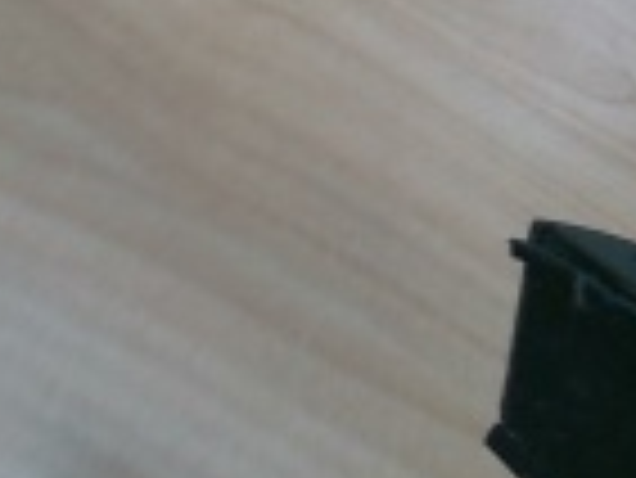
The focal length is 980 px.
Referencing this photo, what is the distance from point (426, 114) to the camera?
0.208 meters

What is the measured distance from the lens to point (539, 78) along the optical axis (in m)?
0.227

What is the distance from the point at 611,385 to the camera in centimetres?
9.1

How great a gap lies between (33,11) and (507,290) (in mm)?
104

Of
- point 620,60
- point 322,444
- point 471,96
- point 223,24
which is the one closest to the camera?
point 322,444

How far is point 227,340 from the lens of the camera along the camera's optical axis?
0.166m

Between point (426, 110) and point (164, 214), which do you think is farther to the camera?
point (426, 110)

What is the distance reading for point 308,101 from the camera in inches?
7.67

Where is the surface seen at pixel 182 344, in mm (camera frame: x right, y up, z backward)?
(-22, -18, -162)

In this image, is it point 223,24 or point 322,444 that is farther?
point 223,24

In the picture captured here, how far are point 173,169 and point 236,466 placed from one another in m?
0.053

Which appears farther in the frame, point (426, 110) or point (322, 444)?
point (426, 110)

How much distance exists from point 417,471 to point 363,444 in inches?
0.41

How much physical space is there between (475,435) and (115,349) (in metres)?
0.067

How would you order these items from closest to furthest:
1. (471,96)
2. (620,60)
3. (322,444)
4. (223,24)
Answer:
1. (322,444)
2. (223,24)
3. (471,96)
4. (620,60)

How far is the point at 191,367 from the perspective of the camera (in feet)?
0.527

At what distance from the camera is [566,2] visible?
242 millimetres

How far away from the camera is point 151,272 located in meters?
0.164

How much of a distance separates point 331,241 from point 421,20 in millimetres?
61

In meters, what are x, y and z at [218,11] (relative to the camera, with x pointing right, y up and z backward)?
(-0.020, 0.045, -0.193)

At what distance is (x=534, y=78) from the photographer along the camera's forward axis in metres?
0.226

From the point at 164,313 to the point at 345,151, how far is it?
2.07 inches

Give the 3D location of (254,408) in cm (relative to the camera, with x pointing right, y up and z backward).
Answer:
(-1.1, -2.8, -16.3)
